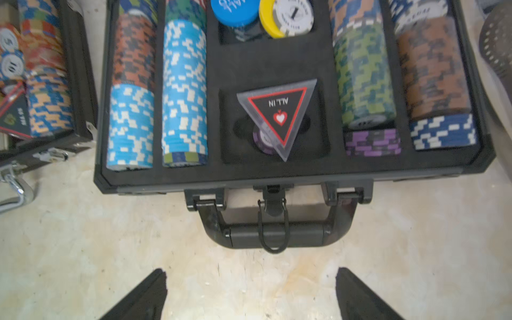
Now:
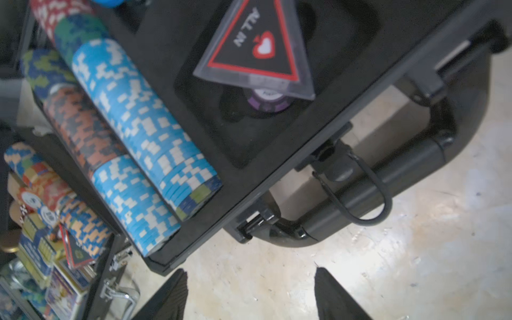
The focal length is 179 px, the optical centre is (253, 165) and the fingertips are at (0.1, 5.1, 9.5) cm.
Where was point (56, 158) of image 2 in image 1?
[71, 35]
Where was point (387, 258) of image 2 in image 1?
[263, 287]
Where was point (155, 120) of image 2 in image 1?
[197, 95]
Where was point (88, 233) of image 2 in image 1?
[49, 112]
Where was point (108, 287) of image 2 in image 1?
[11, 168]
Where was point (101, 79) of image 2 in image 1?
[184, 46]
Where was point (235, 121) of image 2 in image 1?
[238, 137]
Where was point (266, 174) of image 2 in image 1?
[236, 178]
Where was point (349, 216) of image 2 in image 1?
[262, 241]
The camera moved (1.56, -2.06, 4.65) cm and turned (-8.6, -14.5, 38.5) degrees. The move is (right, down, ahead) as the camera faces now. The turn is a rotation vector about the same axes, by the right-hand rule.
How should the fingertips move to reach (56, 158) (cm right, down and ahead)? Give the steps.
Match in image 1: (71, 35)
Lens distortion: small, but non-square pixels can throw off triangulation
Estimated depth ≈ 20.2 cm
Right of the camera = (x - centre x) × depth / focal length = (56 - 253) × 20.2 / 179 = -22.2 cm
Down from the camera = (y - centre y) × depth / focal length = (158 - 165) × 20.2 / 179 = -0.8 cm
From the fingertips = (right, down, depth) - fingertips = (-22.2, -0.8, 20.2) - (0.1, 5.1, 9.5) = (-22.3, -5.9, 10.7) cm
Is that point where the fingertips would close? no
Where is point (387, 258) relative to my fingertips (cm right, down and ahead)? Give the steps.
Match in image 1: (263, 287)
Lens distortion: small
Corrected for the turn = (263, 287) rotated by (8.6, 14.5, -38.5) degrees = (373, 215)
Shift in y = 215 - 258 = -43 px
Pixels from centre = 215 - 165 = 50 px
Depth = (focal length × move down - pixels from centre × move ahead) / shift = (179 × (-2.06) - 50 × 4.65) / (-43) = (-368.74 - 232.5) / (-43) = -601.24 / (-43) = 14.0 cm
Right of the camera ≈ 10.4 cm
Down from the camera ≈ 6.8 cm
From the fingertips = (right, down, depth) - fingertips = (10.4, 6.8, 14.0) - (0.1, 5.1, 9.5) = (10.3, 1.7, 4.5) cm
Is that point where the fingertips would close? no
